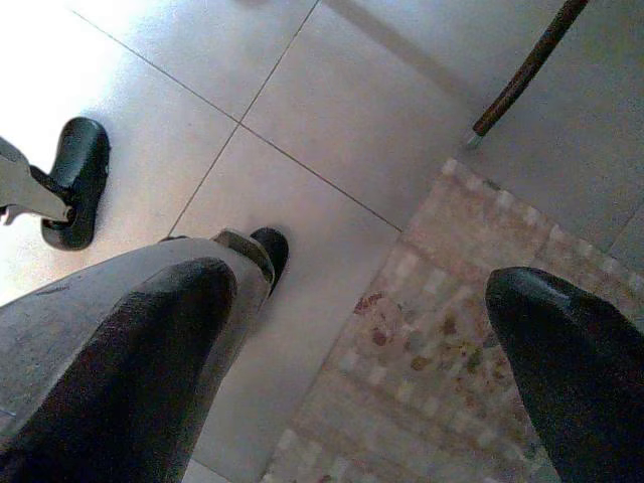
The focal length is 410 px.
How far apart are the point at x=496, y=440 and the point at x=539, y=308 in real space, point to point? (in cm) Roughly 69.2 cm.
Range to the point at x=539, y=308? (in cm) Roughly 8.0 cm.
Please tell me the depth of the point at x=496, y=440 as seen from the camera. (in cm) Roughly 65.0 cm.
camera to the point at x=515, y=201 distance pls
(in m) Roughly 0.606 m.
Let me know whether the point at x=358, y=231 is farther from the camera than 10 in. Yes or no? Yes.
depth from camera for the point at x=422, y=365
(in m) Roughly 0.635 m.
